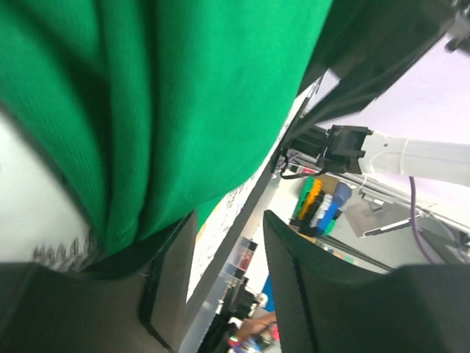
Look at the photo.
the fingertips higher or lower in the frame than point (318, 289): higher
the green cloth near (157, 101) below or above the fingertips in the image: above
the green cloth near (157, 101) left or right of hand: left
